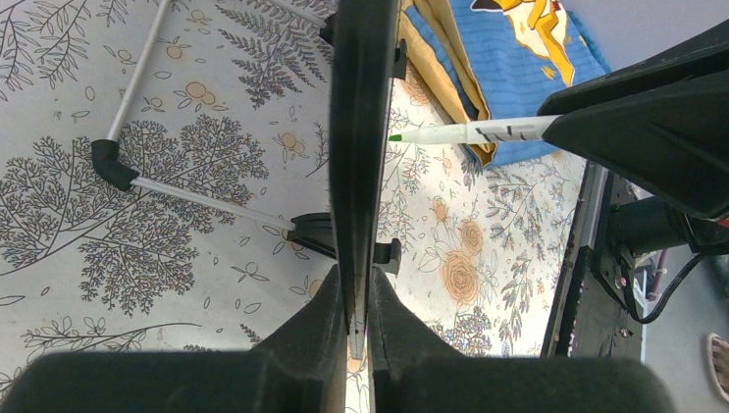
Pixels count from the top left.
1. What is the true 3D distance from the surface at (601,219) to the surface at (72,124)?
A straight line from the surface at (601,219) to the surface at (72,124) would be 513 mm long.
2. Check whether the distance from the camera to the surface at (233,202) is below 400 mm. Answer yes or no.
Yes.
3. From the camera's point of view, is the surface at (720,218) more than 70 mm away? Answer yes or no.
Yes.
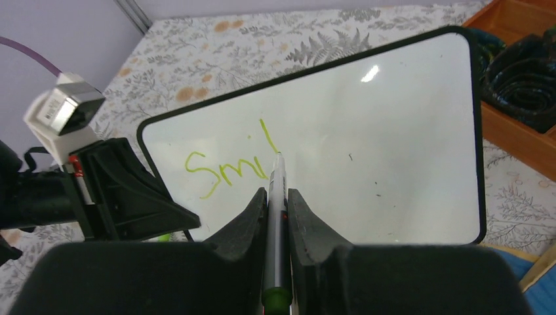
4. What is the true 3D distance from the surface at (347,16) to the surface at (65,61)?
A straight line from the surface at (347,16) to the surface at (65,61) would be 616 mm long.
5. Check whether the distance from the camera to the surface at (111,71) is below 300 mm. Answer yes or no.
No.
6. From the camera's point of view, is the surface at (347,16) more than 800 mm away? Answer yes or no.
No.
